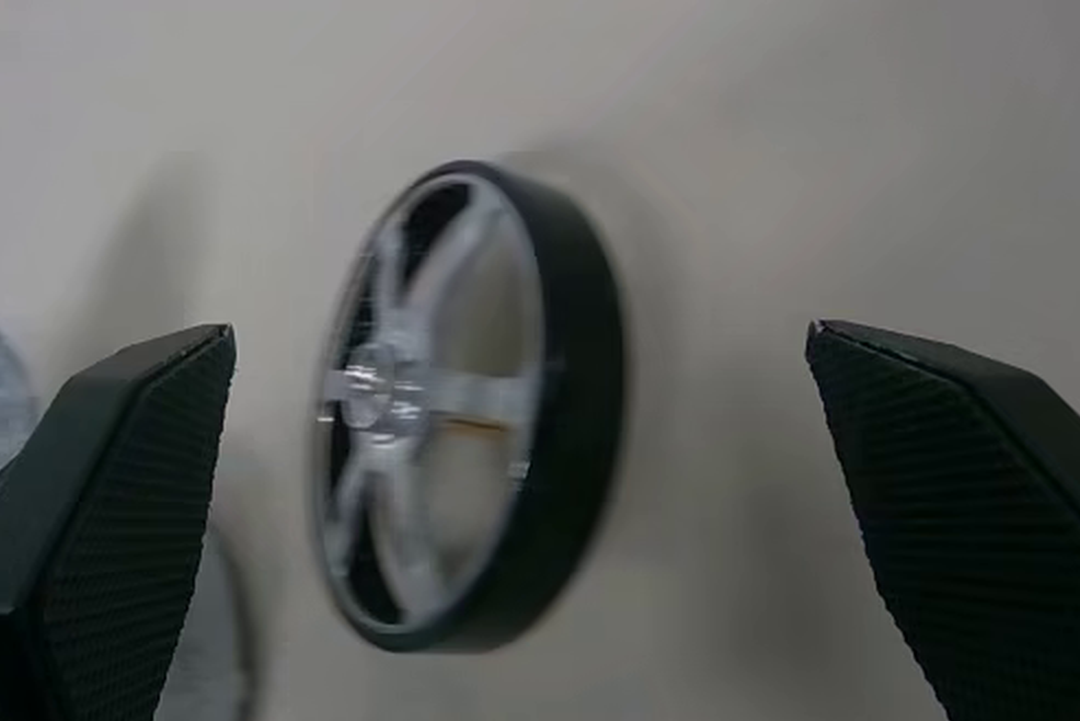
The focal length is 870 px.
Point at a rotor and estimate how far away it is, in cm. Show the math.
Pixel: (465, 399)
Edges: (458, 651), (482, 162)
Size in pixels = sqrt((482 - 458)**2 + (651 - 162)**2) = 490 px
Physical size ~ 7.9 cm
Depth = focal length * physical size / size in pixels = 870 * 7.9 / 490 = 14.0 cm
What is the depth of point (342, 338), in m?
0.172
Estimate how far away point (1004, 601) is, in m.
0.069
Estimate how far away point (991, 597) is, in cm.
7.0
